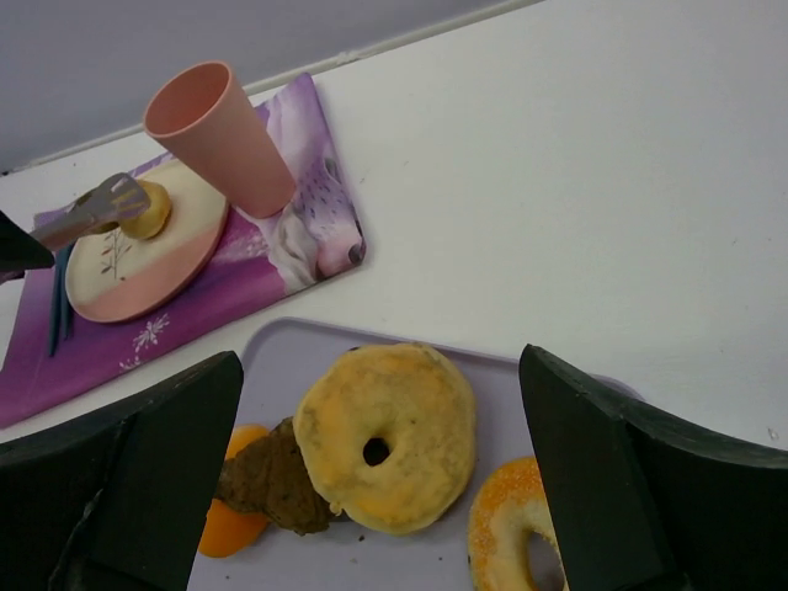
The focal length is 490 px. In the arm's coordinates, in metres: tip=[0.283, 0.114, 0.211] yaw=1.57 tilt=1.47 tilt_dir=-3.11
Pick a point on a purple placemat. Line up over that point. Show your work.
Purple placemat: at (269, 259)
Spot straight below the gripper: (489, 477)
Error right in the picture ≈ -0.174 m
Error up in the picture ≈ 0.205 m
Picture right, in the arm's axes = (cos(yaw), sin(yaw)) = (cos(1.57), sin(1.57)) = (0.001, 1.000)
Picture up, in the arm's axes = (-sin(yaw), cos(yaw)) = (-1.000, 0.001)
Move = error right × picture right + error up × picture up = -0.174 × (0.001, 1.000) + 0.205 × (-1.000, 0.001) = (-0.205, -0.174) m
Target = tip + move = (0.283, 0.114) + (-0.205, -0.174) = (0.078, -0.060) m
Distance to move = √((-0.205)² + (-0.174)²) = 0.269 m
Lined up before the move (within 0.02 m)? 0.269 ≥ 0.02, so no
